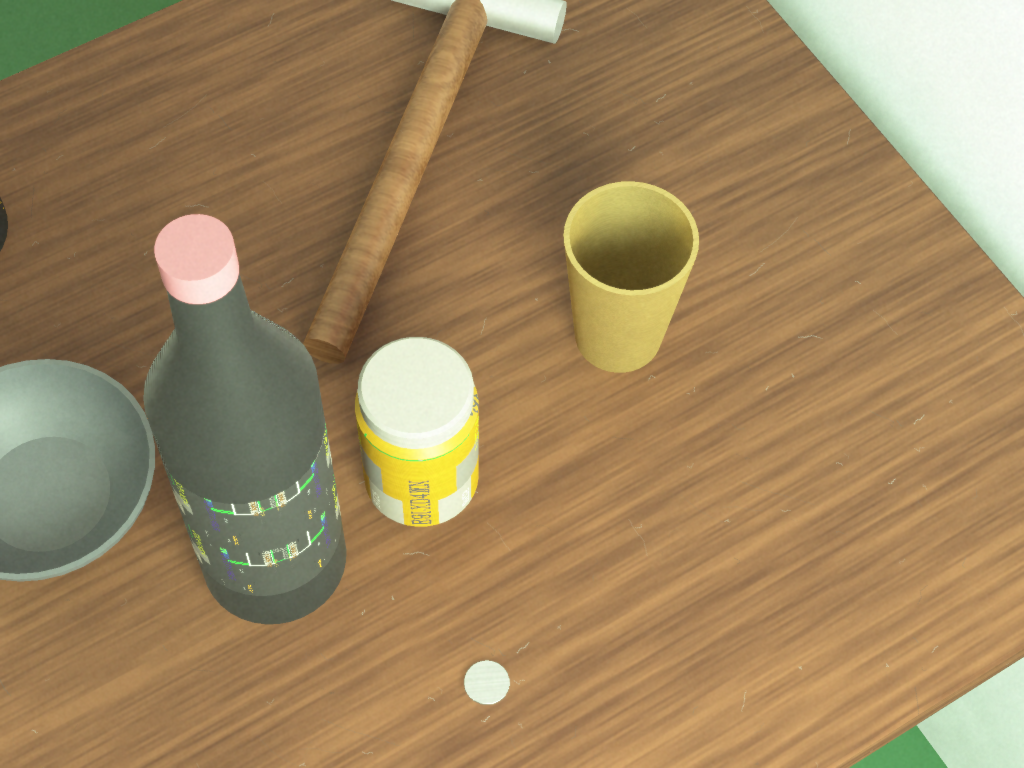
Operator: How much distance separates the camera from the spot at pixel (731, 166)?
1: 107 centimetres
2: 30 centimetres
3: 56 centimetres
Robot: 1
Operator: From the camera, how far is the bottle at (242, 436)?
1: 148 centimetres
2: 291 centimetres
3: 75 centimetres
Robot: 3
Operator: Is the spot at pixel (129, 0) more remote from the camera than the cup at (626, 256)?
1: Yes
2: No
Robot: 1
